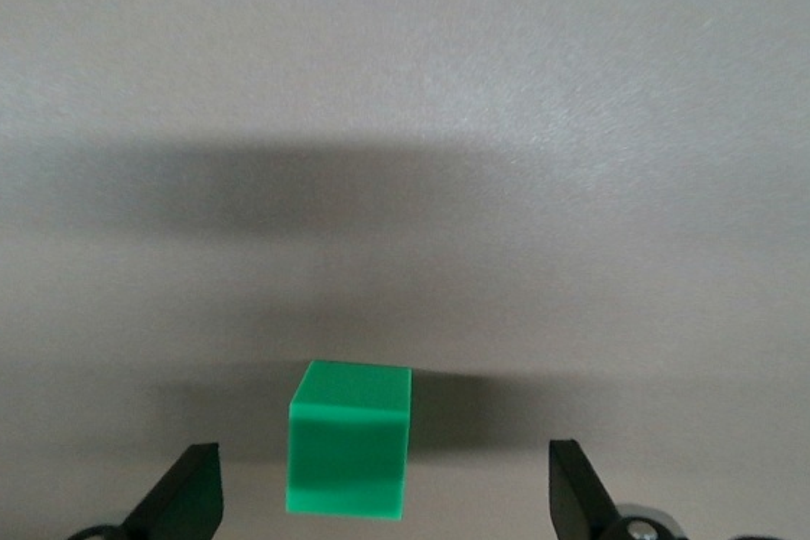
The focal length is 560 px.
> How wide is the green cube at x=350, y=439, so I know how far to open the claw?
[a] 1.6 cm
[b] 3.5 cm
[b] 3.5 cm
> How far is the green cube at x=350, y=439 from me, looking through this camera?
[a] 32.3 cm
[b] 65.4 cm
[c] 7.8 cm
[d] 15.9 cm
[d] 15.9 cm
